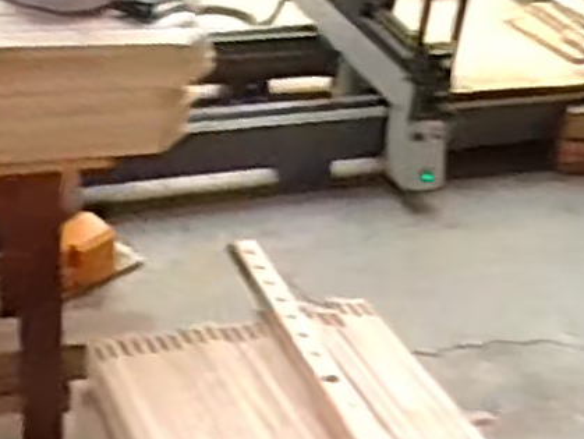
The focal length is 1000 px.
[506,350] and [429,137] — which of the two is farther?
[429,137]

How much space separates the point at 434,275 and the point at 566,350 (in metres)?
0.378

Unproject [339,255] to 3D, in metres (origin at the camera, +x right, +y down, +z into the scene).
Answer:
(0.130, 0.100, 2.787)

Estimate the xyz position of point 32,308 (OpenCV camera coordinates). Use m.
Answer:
(-0.490, 0.169, 1.878)

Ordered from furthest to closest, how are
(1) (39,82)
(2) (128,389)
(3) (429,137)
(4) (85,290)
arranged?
1. (3) (429,137)
2. (4) (85,290)
3. (1) (39,82)
4. (2) (128,389)

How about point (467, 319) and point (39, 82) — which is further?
point (467, 319)

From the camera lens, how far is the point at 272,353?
164.6 centimetres

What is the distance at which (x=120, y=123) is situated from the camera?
5.647 ft

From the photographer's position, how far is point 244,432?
4.913ft

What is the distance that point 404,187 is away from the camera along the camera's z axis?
9.686 feet

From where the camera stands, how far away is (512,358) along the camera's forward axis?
2.550 metres

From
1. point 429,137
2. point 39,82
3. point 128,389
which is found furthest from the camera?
point 429,137

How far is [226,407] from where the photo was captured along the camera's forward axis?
1535mm

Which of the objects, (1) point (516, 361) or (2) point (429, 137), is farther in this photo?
(2) point (429, 137)

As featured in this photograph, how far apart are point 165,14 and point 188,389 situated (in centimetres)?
63.1

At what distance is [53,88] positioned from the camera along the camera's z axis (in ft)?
5.468

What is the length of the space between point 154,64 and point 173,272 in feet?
3.059

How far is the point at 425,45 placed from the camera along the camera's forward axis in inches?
114.39

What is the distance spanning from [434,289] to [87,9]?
1336 millimetres

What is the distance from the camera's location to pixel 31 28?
1.648 meters

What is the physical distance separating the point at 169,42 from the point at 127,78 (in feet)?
0.318

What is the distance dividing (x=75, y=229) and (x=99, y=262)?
0.345 ft

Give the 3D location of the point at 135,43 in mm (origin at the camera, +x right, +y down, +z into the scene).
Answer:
(-262, -295, 1664)
